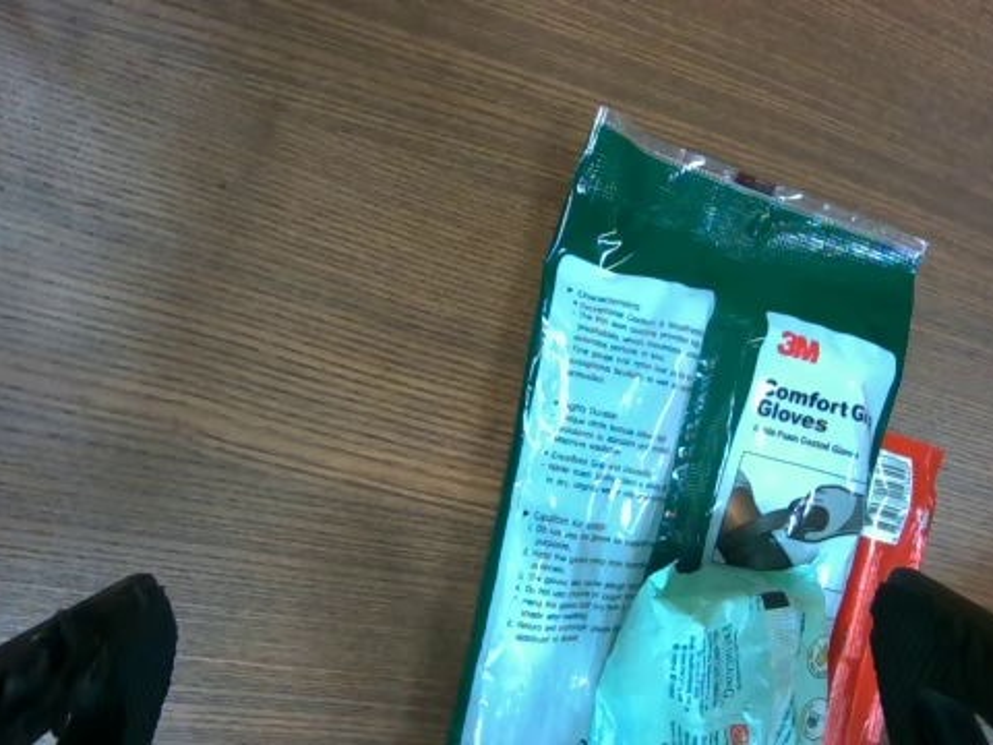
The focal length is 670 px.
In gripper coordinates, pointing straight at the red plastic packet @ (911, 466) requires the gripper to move down.
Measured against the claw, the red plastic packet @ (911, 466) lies right.
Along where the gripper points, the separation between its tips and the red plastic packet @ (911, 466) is 133 mm.
